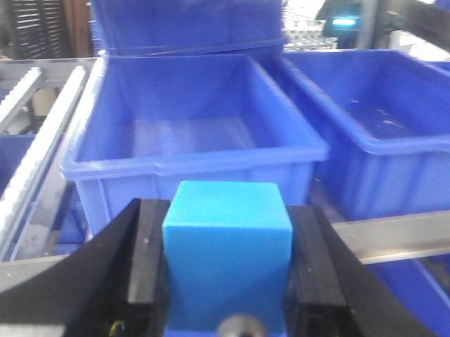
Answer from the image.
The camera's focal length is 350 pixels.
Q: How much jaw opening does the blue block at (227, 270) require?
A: 3.4 cm
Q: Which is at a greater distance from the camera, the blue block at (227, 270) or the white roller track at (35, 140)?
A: The white roller track
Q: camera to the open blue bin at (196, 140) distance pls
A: 82.9 cm
